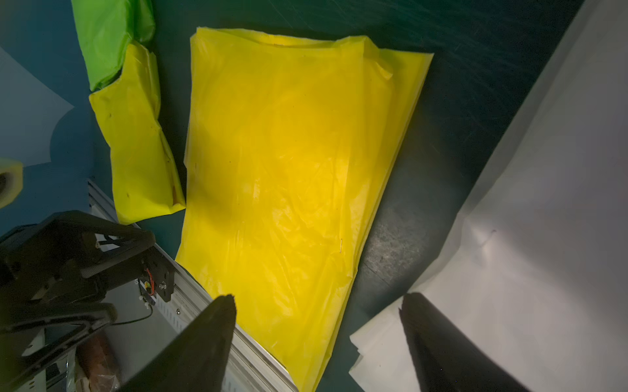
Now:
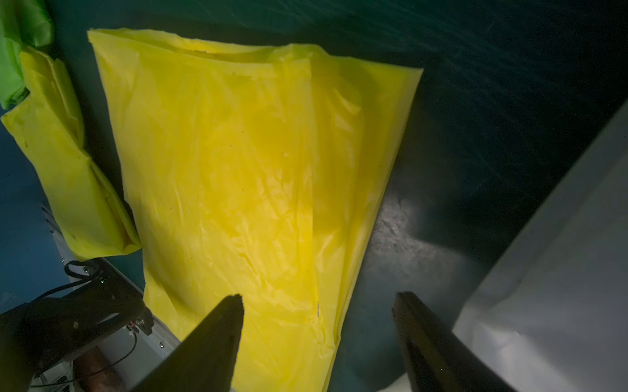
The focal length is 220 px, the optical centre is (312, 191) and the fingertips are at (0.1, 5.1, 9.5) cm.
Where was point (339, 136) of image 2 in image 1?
[376, 94]
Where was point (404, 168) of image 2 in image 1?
[416, 123]
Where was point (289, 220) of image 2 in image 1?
[327, 160]
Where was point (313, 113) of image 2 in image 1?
[359, 77]
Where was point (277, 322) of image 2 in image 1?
[304, 258]
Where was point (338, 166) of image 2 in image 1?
[370, 114]
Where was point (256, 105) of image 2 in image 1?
[317, 78]
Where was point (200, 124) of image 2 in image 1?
[270, 92]
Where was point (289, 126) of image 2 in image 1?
[341, 91]
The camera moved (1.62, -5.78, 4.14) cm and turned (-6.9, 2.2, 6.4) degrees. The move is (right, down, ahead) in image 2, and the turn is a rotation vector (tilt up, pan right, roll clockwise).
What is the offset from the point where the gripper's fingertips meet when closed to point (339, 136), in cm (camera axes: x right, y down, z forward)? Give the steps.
Match in image 1: (376, 94)
Lens distortion: small, but non-square pixels can throw off triangulation
Depth ≈ 9.7 cm
Right of the camera = (x - centre x) * depth / focal length = (339 - 312) * 9.7 / 220 = 1.2 cm
Down from the camera = (y - centre y) * depth / focal length = (136 - 191) * 9.7 / 220 = -2.4 cm
From the fingertips = (right, down, depth) - fingertips = (1.2, -2.4, 9.7) - (0.1, 5.1, 9.5) = (1.1, -7.5, 0.2) cm
Would the fingertips close on that exact spot? no
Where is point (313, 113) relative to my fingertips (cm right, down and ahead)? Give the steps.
Match in image 1: (359, 77)
Lens distortion: small, but non-square pixels can throw off triangulation
Depth ≈ 9.4 cm
Right of the camera ≈ 0.1 cm
Down from the camera ≈ -3.1 cm
From the fingertips = (right, down, depth) - fingertips = (0.1, -3.1, 9.4) - (0.1, 5.1, 9.5) = (0.0, -8.2, -0.1) cm
Would the fingertips close on that exact spot? no
